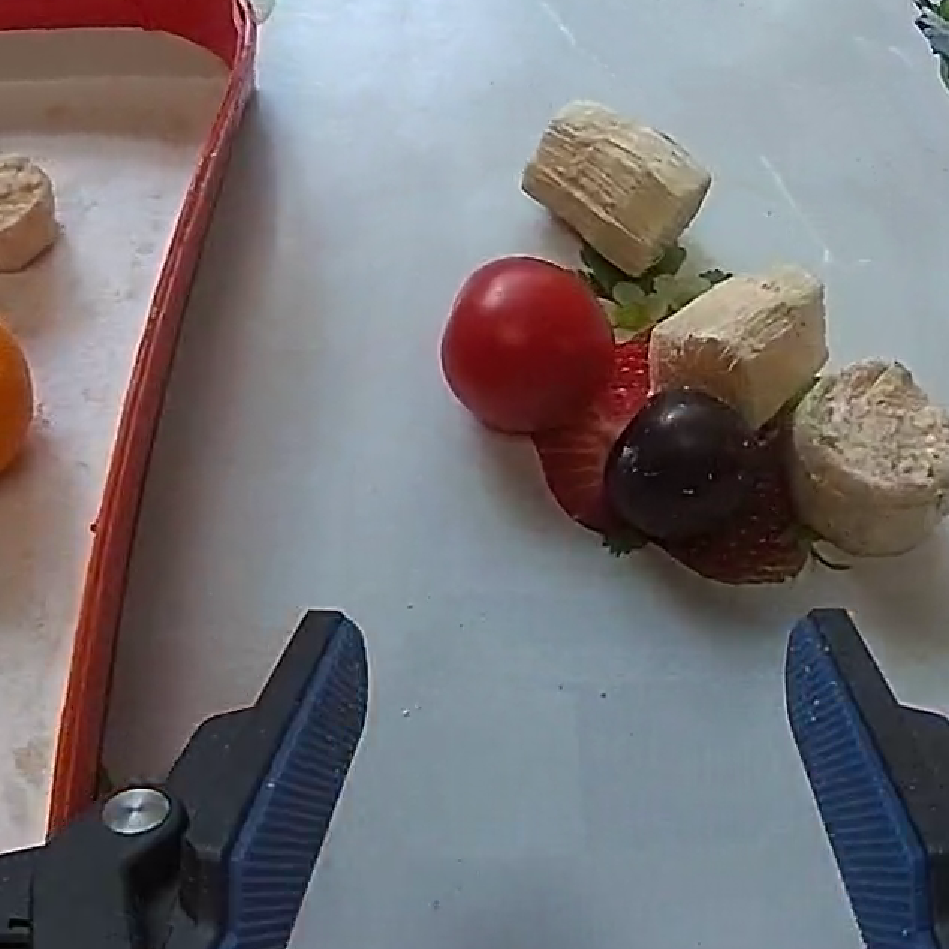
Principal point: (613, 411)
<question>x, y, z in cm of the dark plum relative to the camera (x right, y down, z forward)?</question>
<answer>(1.9, 1.2, 15.7)</answer>
